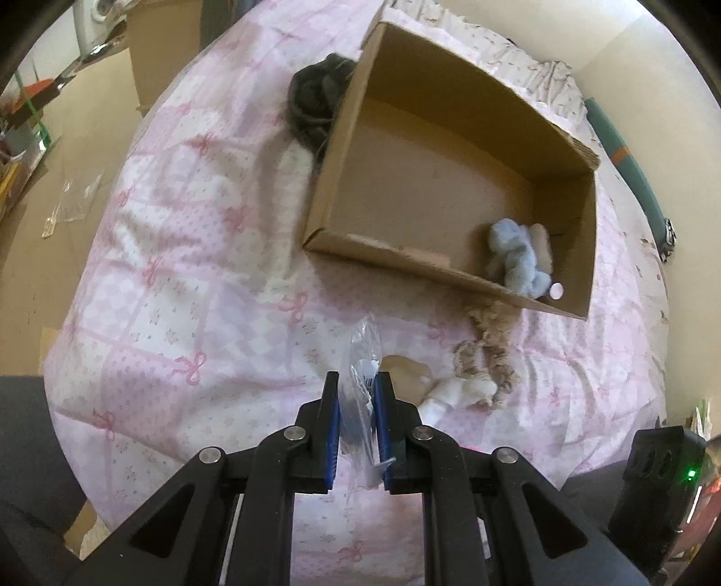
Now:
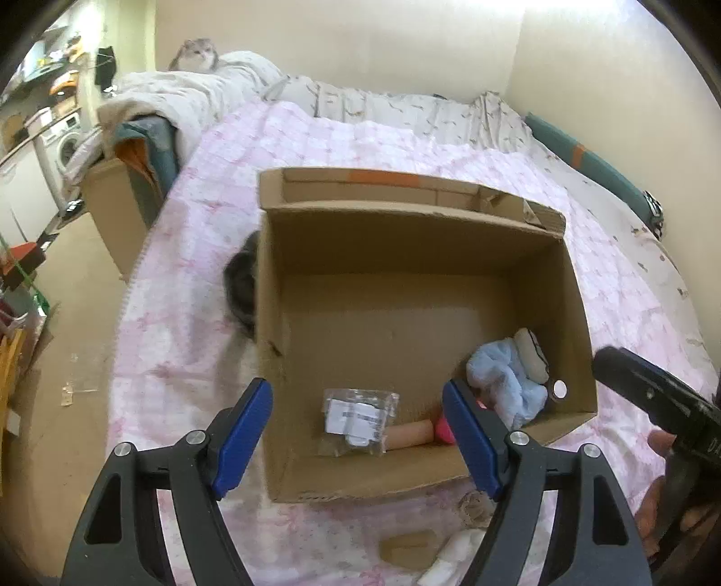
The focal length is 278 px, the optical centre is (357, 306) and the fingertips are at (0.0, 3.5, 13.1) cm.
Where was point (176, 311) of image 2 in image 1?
[234, 94]
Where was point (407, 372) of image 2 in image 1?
[440, 207]
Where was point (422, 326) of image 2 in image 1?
[461, 179]
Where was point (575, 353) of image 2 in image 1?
[578, 264]
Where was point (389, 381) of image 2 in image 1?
[424, 208]
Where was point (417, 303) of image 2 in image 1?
[461, 161]
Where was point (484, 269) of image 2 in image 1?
[519, 167]
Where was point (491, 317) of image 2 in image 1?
[514, 205]
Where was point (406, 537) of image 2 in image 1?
[406, 360]
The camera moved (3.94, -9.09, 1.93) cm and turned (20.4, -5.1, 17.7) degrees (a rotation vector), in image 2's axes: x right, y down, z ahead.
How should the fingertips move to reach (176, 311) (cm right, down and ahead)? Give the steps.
Same point in image 1: (234, 94)
Lens distortion: too large to triangulate
Depth ≈ 25.4 cm
Right of the camera ≈ -19.4 cm
Down from the camera ≈ 0.5 cm
Offset = (right, down, depth) - fingertips = (-19.4, 0.5, 25.4) - (0.0, 3.5, 13.1) = (-19.4, -3.0, 12.3) cm
Would closing now pinch that exact spot? no
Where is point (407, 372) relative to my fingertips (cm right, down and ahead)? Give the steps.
Same point in image 1: (440, 207)
Lens distortion: too large to triangulate
Depth ≈ 25.8 cm
Right of the camera ≈ 4.8 cm
Down from the camera ≈ 6.2 cm
Offset = (right, down, depth) - fingertips = (4.8, 6.2, 25.8) - (0.0, 3.5, 13.1) = (4.8, 2.7, 12.7) cm
Would closing now pinch that exact spot? no
